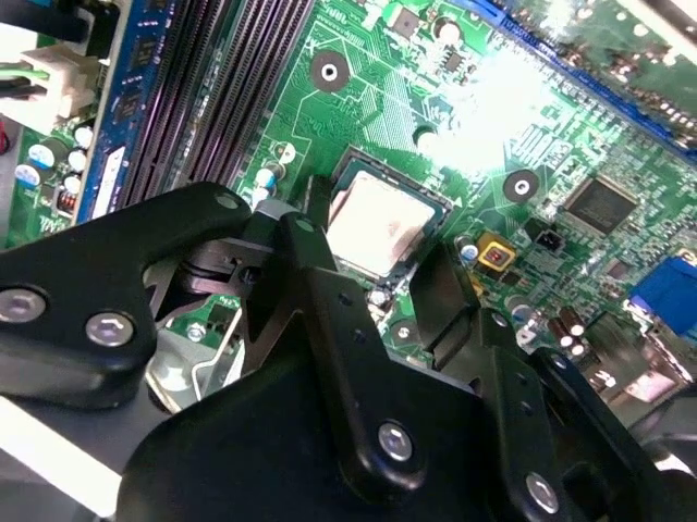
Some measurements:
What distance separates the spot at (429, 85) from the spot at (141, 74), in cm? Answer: 8.2 cm
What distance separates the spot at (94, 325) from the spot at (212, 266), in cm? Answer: 4.3 cm
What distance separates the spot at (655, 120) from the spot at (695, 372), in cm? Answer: 9.4 cm
